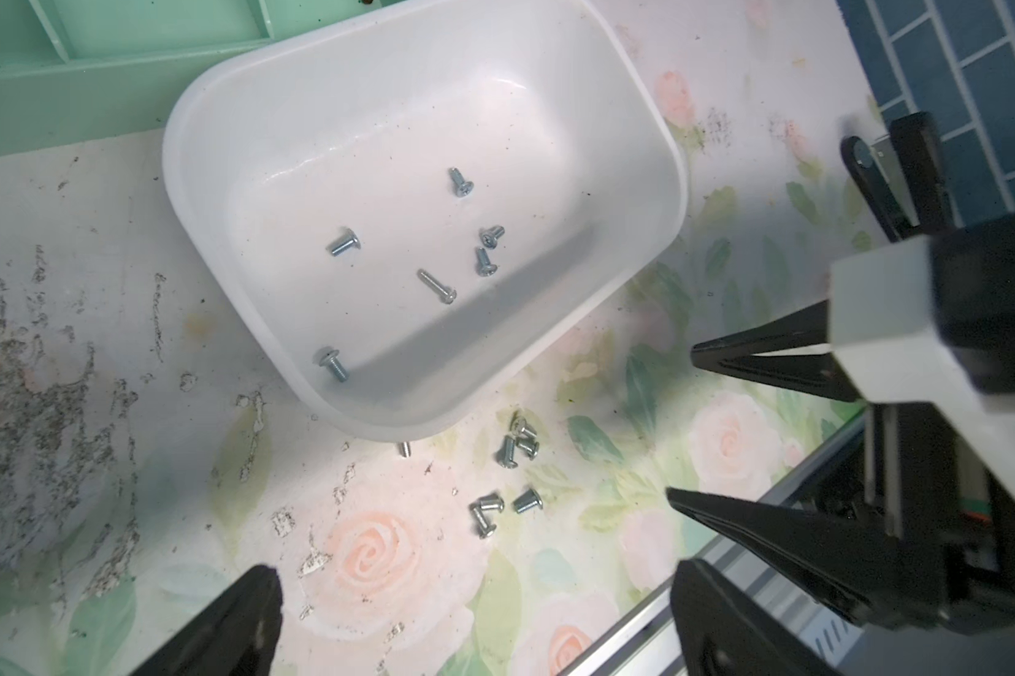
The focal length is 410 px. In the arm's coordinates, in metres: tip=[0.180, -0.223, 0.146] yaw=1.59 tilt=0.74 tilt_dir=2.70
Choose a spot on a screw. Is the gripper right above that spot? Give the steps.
Screw: pixel (444, 291)
Spot straight below the gripper: (382, 476)
Error right in the picture ≈ 0.031 m
Error up in the picture ≈ 0.096 m
Picture right, in the arm's axes = (cos(yaw), sin(yaw)) = (cos(1.59), sin(1.59)) = (-0.019, 1.000)
Picture up, in the arm's axes = (-sin(yaw), cos(yaw)) = (-1.000, -0.019)
Move = error right · picture right + error up · picture up = 0.031 · (-0.019, 1.000) + 0.096 · (-1.000, -0.019) = (-0.097, 0.029) m
New position = tip + move = (0.180, -0.223) + (-0.097, 0.029) = (0.083, -0.194) m
Distance to move = √((-0.097)² + 0.029²) = 0.101 m
Lined up (within 0.02 m)? 0.101 ≥ 0.02, so no
